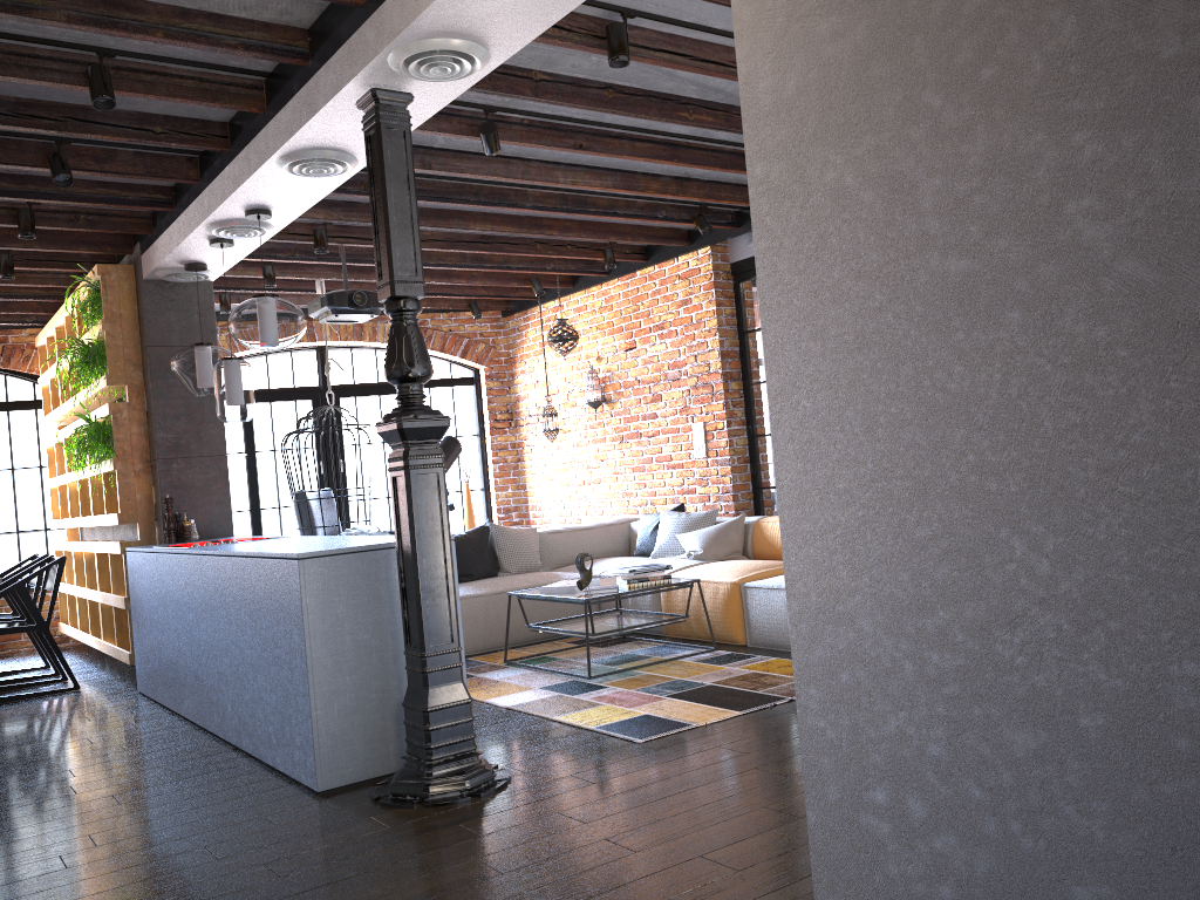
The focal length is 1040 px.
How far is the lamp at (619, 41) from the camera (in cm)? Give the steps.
Opposite edges: (621, 15), (625, 67)
Real span: about 19.2 cm
Span in pixels = sqrt((625 - 621)^2 + (67 - 15)^2) = 52 px
Distance from the camera = focal length * real span / span in pixels = 1040 * 19.2 / 52 = 384.0 cm
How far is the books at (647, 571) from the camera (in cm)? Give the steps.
Opposite edges: (617, 571), (671, 569)
Real span: about 28.7 cm
Span in pixels = sqrt((671 - 617)^2 + (571 - 569)^2) = 54 px
Distance from the camera = focal length * real span / span in pixels = 1040 * 28.7 / 54 = 552.7 cm
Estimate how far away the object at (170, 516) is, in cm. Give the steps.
Opposite edges: (170, 495), (171, 544)
Real span: about 28.4 cm
Span in pixels = sqrt((171 - 170)^2 + (544 - 495)^2) = 49 px
Distance from the camera = focal length * real span / span in pixels = 1040 * 28.4 / 49 = 602.8 cm
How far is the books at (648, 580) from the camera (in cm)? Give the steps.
Opposite edges: (618, 582), (671, 579)
Real span: about 28.7 cm
Span in pixels = sqrt((671 - 618)^2 + (582 - 579)^2) = 53 px
Distance from the camera = focal length * real span / span in pixels = 1040 * 28.7 / 53 = 563.2 cm
